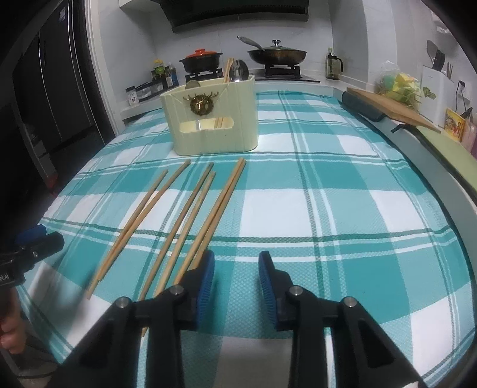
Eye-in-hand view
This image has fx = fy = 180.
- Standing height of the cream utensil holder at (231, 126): 11.9 centimeters
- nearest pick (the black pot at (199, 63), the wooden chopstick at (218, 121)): The wooden chopstick
